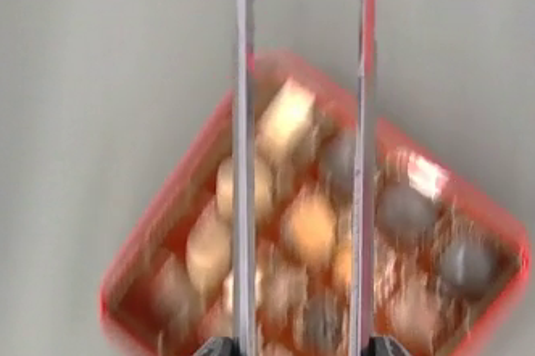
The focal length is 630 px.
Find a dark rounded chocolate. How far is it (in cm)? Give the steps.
Pixel: (406, 215)
Opposite edges: (378, 204), (433, 222)
Apparent span = √((433 - 378)² + (222 - 204)²) = 58 px
Physical span ≈ 3.2 cm
Depth = focal length · physical span / apparent span = 630 · 3.2 / 58 = 34.8 cm
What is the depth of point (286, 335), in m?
0.390
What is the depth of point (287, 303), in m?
0.387
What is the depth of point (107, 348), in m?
0.425
